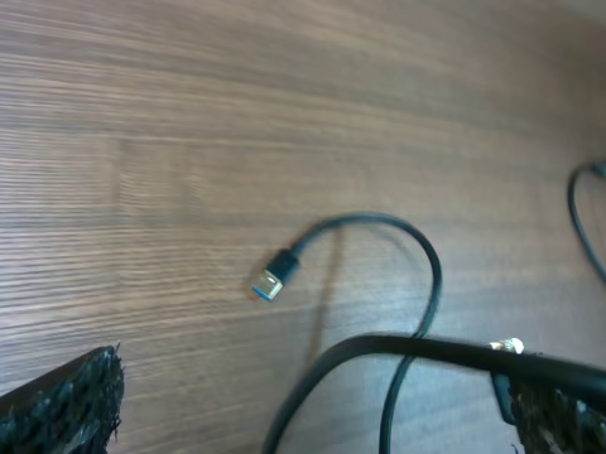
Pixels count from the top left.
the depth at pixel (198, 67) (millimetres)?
roughly 264 mm
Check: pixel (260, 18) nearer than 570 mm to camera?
yes
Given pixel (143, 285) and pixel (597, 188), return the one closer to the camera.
pixel (143, 285)
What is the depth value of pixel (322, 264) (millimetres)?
roughly 263 mm
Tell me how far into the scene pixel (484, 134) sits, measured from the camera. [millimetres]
roughly 385 mm
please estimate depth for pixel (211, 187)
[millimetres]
roughly 244 mm
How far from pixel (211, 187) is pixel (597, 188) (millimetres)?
roughly 455 mm
